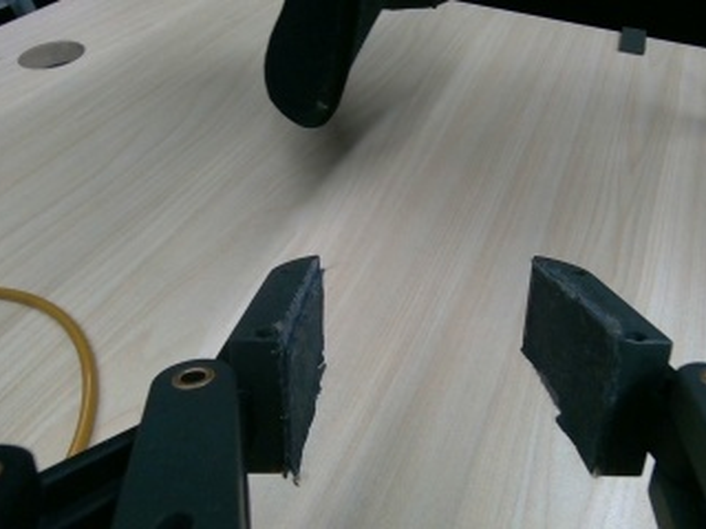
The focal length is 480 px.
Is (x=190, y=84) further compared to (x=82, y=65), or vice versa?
(x=82, y=65)

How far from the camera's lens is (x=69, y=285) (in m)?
0.244

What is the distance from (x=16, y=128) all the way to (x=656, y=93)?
0.455 m

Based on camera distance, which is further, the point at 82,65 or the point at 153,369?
the point at 82,65

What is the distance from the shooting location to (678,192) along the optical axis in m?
0.275

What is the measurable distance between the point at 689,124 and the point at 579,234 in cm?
15.3

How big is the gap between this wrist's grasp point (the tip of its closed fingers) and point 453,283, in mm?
128

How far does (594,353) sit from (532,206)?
0.690 ft

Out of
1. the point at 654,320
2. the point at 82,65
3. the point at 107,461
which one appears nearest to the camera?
the point at 107,461

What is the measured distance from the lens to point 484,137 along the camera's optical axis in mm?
313

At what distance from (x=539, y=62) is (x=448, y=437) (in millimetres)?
322

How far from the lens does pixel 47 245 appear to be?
0.262 meters

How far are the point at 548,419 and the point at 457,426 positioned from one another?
37mm

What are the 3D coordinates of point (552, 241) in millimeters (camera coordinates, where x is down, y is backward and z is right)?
(-13, -253, 109)

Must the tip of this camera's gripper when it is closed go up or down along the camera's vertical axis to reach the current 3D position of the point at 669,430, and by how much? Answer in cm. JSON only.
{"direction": "down", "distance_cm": 1.7}

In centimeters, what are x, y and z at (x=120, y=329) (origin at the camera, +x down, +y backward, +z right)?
(3.0, -22.6, -10.6)

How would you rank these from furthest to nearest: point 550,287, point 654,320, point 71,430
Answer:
point 654,320 → point 71,430 → point 550,287

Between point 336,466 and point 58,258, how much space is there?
181 millimetres

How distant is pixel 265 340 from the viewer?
7.4cm

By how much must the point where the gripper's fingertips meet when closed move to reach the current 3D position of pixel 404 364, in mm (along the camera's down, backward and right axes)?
(36, -96, 6)

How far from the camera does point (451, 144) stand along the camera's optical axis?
0.310 metres

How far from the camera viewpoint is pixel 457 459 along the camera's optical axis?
0.181 meters

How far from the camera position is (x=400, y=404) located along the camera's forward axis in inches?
7.74

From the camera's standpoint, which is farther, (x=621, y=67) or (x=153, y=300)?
(x=621, y=67)

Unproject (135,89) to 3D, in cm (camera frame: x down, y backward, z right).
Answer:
(-13.0, -36.5, -16.0)

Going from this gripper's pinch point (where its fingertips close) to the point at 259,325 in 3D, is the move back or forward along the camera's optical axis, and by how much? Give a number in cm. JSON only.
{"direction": "back", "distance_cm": 3.5}

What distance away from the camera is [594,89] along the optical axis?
1.151ft
